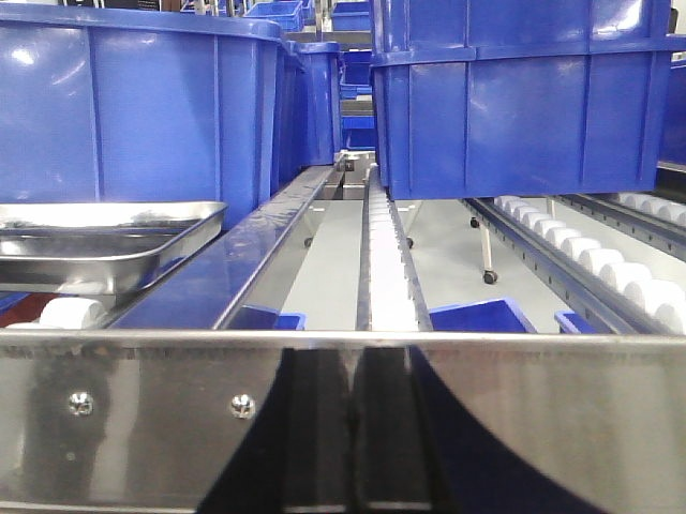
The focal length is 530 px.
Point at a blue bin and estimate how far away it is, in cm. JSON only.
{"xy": [516, 96], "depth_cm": 61.2}
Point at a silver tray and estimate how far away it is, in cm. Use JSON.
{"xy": [44, 261], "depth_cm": 29.9}
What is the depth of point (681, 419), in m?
0.16
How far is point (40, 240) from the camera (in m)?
0.40
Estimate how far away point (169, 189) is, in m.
0.46
